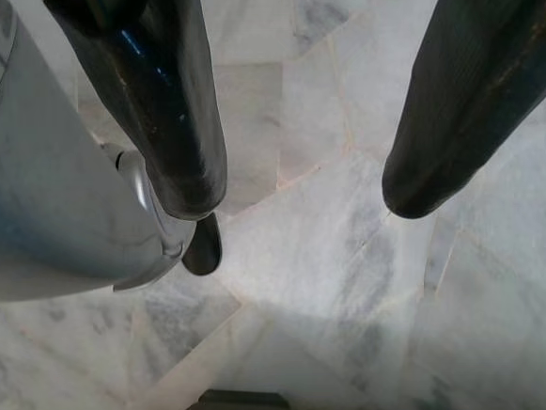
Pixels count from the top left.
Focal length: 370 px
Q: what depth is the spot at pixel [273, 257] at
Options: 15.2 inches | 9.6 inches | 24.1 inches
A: 24.1 inches
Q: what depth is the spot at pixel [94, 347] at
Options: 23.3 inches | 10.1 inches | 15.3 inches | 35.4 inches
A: 23.3 inches
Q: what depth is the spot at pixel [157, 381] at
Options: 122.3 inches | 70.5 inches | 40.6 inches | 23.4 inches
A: 23.4 inches
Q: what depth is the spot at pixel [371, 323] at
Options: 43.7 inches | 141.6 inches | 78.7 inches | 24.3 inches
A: 24.3 inches
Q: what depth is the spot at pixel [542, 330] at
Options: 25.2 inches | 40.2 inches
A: 25.2 inches
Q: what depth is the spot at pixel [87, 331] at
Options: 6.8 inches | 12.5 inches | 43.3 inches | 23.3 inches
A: 23.3 inches
